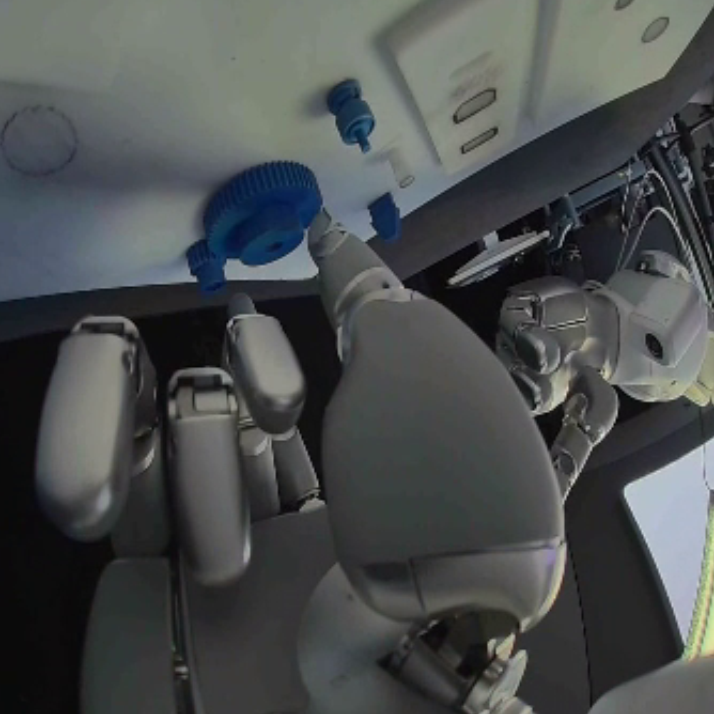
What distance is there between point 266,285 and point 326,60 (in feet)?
0.70

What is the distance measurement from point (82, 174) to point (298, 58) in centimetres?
7.5

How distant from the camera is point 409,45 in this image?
74 millimetres

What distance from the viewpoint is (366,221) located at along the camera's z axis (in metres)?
0.22

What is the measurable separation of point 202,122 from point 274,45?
0.03 metres

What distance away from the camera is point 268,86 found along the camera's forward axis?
0.236 feet

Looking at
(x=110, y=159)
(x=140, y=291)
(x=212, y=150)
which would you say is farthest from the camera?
(x=140, y=291)

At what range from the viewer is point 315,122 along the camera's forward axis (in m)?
0.10

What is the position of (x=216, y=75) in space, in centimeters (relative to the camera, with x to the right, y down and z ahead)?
(-3.8, -6.3, 5.9)

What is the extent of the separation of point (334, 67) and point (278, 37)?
24 mm

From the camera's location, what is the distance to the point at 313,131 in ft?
0.33

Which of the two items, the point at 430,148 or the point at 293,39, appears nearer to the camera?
the point at 293,39

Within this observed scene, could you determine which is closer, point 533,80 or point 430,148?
point 533,80

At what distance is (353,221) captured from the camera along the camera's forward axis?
20.6 centimetres

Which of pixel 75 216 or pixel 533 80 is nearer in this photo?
pixel 75 216

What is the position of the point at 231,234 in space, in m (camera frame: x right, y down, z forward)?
(-0.056, -0.045, 0.117)

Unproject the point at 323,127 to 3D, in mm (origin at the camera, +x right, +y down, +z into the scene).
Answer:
(-12, -75, 102)

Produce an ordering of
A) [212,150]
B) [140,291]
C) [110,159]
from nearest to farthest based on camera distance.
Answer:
[110,159] < [212,150] < [140,291]

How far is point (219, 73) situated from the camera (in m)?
0.06

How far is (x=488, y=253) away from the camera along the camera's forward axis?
1331 mm

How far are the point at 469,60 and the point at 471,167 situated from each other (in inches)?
4.65

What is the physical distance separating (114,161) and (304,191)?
7.7 cm

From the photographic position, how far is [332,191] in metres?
0.15
